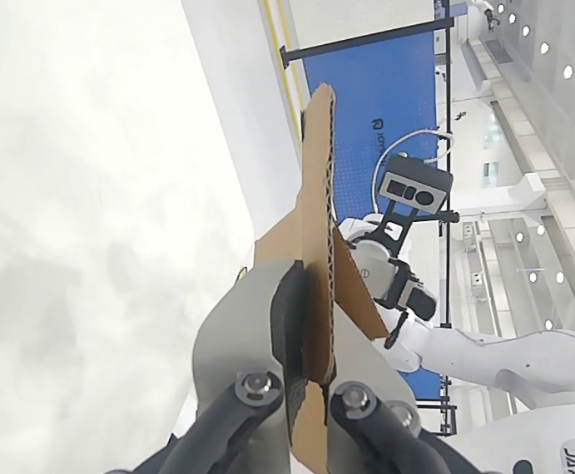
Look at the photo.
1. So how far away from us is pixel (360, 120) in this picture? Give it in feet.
10.6 feet
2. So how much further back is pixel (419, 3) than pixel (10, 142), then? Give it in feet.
7.7 feet
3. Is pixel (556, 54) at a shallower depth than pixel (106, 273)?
No
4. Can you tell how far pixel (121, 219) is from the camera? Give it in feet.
1.6 feet
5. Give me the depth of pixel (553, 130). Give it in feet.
20.8 feet
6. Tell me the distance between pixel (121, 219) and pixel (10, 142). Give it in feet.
0.5 feet
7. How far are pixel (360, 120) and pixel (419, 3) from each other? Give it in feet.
2.8 feet
